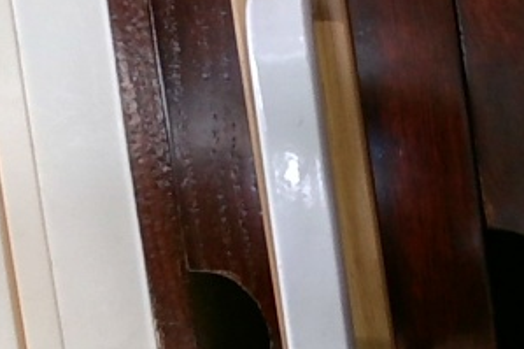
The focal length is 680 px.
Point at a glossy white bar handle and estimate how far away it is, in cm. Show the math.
Position in the image: (316, 314)
Endpoints: (276, 273), (342, 264)
Size in the image = √((342 − 276)² + (273 − 264)²) = 67 px
Real size ≈ 1.5 cm
Distance = focal length × real size ÷ size in the image = 680 × 1.5 ÷ 67 = 15.2 cm
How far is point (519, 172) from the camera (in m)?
0.184
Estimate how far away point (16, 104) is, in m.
0.197
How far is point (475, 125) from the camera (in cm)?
18.4
